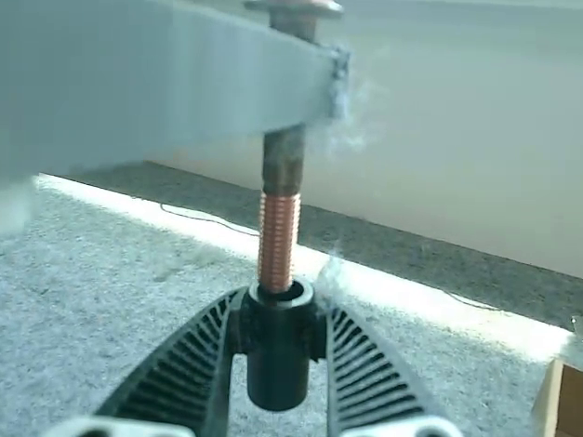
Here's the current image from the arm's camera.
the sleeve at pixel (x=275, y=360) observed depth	11.6 centimeters.
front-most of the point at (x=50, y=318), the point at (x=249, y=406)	The point at (x=249, y=406).
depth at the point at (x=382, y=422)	7.7 centimeters.
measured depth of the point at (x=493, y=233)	45.0 centimeters.
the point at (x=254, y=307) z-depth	11.4 centimeters.
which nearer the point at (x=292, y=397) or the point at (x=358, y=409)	The point at (x=358, y=409).
